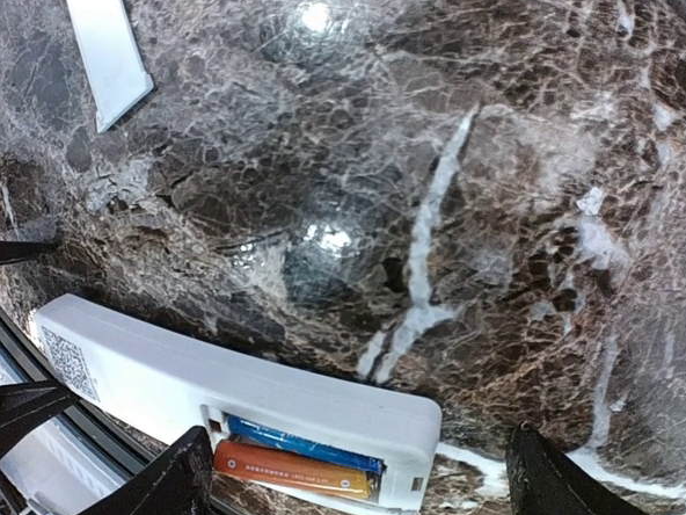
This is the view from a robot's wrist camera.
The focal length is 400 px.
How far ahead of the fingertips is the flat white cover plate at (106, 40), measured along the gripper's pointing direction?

Around 0.050 m to go.

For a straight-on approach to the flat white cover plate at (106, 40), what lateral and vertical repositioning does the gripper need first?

I'd say 0.078 m left and 0.105 m up.

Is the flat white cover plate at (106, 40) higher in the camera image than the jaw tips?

Yes.

